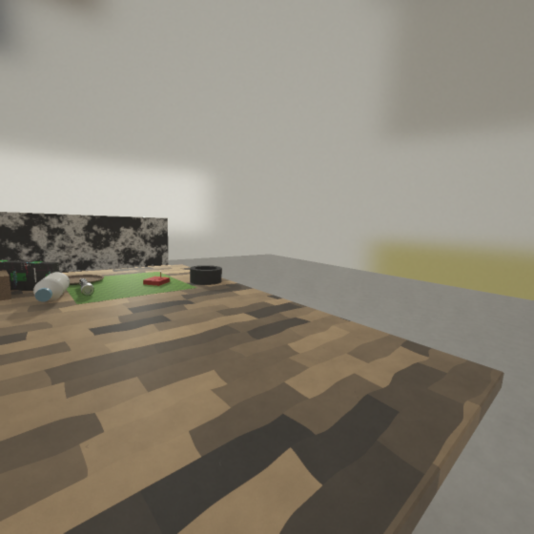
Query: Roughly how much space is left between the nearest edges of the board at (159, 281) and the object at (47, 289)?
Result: Around 191 millimeters.
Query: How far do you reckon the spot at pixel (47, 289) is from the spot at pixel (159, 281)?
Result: Around 295 millimeters.
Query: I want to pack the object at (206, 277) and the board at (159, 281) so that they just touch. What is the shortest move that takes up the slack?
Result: Around 65 millimeters.
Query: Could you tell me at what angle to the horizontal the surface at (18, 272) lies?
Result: Around 90 degrees.
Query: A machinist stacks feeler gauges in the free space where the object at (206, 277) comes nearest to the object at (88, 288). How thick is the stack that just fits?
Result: Around 282 millimeters.
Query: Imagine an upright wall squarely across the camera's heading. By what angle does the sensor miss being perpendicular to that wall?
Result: Around 81 degrees.
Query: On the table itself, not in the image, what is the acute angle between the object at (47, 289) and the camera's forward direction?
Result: Around 26 degrees.
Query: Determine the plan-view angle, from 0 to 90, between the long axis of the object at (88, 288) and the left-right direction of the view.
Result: Around 52 degrees.
